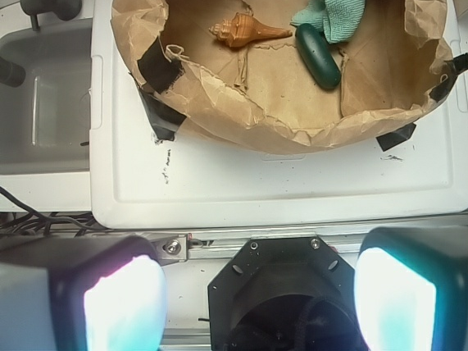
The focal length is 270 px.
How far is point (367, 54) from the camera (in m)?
0.29
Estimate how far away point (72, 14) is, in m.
0.31
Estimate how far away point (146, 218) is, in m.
0.28
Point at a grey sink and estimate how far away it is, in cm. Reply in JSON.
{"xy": [41, 105], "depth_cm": 37.5}
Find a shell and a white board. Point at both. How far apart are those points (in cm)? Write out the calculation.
Shell: at (247, 31), depth ≈ 26.6 cm
White board: at (279, 183), depth ≈ 28.2 cm
Difference in the image plane ≈ 15.6 cm
Depth difference = 28.2 - 26.6 = 1.6 cm
Straight-line distance = √(difference in the image plane² + depth difference²) = √(15.6² + 1.6²) = 15.7 cm
